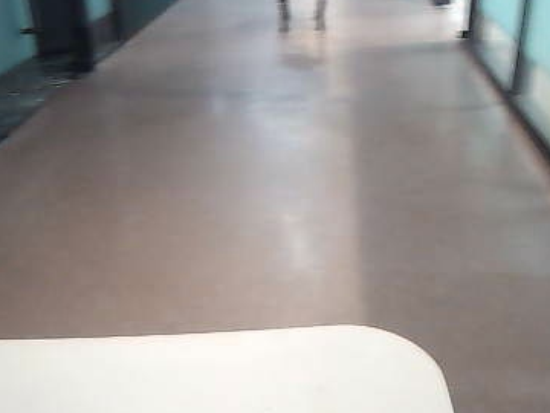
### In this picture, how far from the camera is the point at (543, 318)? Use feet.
5.7

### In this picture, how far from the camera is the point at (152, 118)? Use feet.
10.7

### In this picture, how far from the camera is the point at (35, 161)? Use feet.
9.2

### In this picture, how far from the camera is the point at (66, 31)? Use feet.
12.6

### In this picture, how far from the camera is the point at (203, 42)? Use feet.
15.5

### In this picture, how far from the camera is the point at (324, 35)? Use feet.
15.7

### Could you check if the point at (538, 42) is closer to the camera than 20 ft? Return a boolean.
true

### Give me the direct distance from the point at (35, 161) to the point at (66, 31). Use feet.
4.3

